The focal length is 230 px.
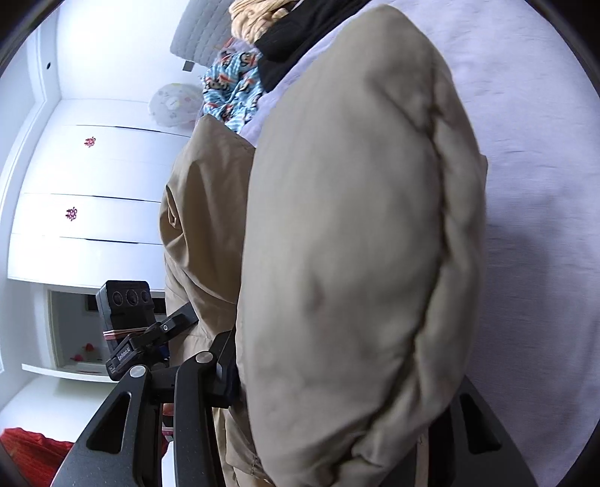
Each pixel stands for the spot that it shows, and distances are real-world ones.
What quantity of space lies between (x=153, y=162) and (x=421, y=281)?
2318mm

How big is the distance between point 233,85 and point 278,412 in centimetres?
91.3

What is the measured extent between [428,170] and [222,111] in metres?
0.83

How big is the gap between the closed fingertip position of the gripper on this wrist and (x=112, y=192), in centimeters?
215.7

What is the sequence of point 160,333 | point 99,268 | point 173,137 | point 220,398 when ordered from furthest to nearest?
1. point 173,137
2. point 99,268
3. point 160,333
4. point 220,398

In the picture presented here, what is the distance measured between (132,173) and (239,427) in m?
2.24

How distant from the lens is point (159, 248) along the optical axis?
1742mm

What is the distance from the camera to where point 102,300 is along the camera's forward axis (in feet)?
0.66

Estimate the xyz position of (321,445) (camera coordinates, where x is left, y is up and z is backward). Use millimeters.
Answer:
(-8, -52, -49)

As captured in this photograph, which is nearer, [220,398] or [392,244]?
[392,244]

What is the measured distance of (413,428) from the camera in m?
0.04

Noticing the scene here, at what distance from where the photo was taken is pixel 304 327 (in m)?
0.05

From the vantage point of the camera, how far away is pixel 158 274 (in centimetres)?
171.7

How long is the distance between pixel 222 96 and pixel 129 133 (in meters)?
1.71

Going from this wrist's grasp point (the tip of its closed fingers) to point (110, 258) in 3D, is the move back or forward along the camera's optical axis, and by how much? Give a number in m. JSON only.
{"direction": "forward", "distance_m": 1.349}

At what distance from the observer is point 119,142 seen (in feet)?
4.94

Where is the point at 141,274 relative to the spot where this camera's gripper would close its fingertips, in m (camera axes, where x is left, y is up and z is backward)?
(1.259, -0.102, -1.504)

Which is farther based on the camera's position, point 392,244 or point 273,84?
point 273,84

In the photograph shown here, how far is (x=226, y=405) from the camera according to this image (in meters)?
0.07

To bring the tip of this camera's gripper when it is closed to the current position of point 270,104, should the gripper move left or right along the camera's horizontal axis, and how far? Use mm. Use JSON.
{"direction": "left", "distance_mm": 54}

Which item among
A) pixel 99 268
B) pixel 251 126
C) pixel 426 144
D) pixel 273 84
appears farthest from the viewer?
pixel 99 268

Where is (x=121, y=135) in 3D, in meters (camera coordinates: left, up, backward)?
(1.625, 1.156, -1.509)

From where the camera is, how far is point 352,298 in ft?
0.16

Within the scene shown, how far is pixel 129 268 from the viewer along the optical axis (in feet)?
5.15

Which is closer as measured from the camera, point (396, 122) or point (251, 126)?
point (396, 122)

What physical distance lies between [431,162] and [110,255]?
210.3 centimetres

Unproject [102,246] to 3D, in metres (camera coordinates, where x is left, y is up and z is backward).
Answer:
(1.572, 0.094, -1.439)
